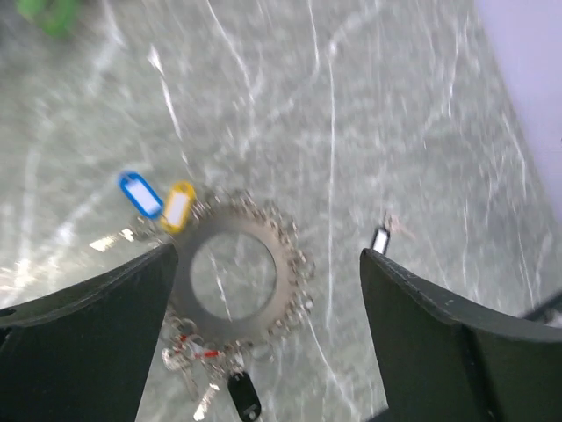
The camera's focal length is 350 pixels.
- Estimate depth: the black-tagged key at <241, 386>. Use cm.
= 31.0
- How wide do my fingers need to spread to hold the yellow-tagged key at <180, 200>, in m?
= 0.024
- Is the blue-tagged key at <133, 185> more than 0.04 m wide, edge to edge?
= nope
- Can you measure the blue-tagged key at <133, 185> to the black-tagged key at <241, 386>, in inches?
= 8.1
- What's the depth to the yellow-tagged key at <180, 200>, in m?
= 0.317
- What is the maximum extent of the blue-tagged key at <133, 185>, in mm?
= 50
